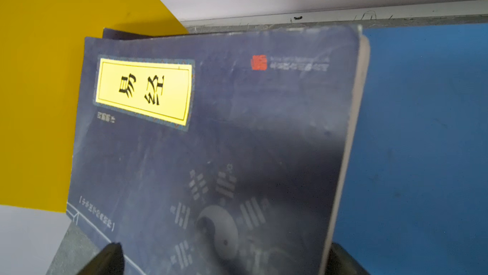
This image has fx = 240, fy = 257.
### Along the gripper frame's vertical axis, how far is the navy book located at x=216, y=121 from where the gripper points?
1.4 in up

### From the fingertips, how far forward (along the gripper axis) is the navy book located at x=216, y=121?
around 1.6 in

